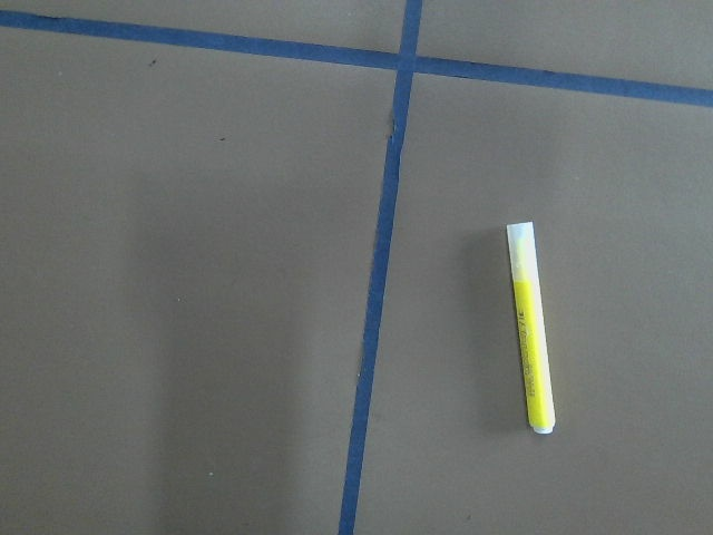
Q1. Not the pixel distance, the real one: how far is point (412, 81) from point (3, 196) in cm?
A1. The distance is about 27.4cm.

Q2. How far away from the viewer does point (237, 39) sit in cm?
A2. 32.4cm.

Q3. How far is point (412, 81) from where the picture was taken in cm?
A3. 32.4cm from the camera.

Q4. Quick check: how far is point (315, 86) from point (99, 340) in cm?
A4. 21.6cm

